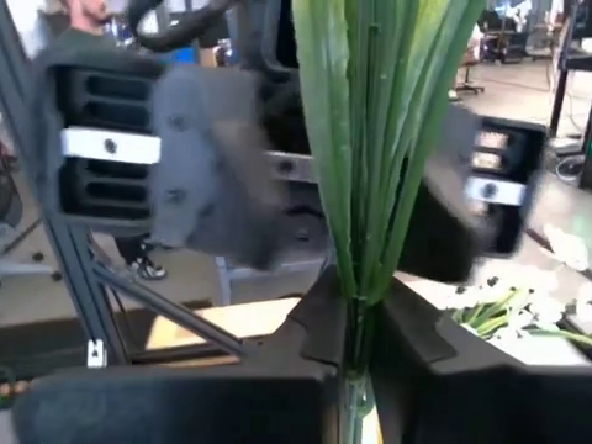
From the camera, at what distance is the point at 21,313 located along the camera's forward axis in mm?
2250

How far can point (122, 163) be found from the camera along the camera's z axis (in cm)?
13.7

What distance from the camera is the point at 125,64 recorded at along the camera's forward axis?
13.0 centimetres

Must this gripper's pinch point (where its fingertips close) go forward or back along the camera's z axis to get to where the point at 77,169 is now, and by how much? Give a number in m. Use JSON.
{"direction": "forward", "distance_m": 0.026}

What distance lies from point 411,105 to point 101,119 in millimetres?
102

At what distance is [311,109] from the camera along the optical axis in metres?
0.084

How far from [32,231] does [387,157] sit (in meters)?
3.614

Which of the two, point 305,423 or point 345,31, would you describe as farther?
point 345,31

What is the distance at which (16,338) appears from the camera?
6.792 feet

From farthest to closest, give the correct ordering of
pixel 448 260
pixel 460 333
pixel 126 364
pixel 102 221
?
pixel 126 364 > pixel 102 221 > pixel 448 260 > pixel 460 333

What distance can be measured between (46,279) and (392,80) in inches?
116.56

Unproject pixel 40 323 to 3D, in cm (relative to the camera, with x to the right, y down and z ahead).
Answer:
(-136.6, 54.4, 217.0)

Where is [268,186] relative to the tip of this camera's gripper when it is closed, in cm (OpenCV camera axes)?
(-2.2, -2.9, 1.4)

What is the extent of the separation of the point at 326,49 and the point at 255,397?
0.069 meters

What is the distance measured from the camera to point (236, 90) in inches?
4.92

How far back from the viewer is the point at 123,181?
5.42 inches

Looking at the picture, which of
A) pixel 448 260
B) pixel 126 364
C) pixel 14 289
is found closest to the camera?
pixel 448 260

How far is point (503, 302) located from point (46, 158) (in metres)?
0.330

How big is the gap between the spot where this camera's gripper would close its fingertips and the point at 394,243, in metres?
0.025

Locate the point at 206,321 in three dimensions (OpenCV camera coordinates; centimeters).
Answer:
(-13.8, 15.4, 62.6)

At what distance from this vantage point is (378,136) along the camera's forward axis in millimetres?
85

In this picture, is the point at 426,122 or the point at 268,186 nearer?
the point at 426,122

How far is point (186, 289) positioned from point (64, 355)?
5.409 feet

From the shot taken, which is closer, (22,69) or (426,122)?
(426,122)

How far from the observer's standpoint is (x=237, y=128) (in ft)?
0.409

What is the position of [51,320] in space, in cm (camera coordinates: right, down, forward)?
(-132.2, 53.0, 219.5)

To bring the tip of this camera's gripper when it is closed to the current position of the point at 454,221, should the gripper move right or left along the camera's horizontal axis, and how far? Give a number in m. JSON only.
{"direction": "right", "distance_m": 0.030}
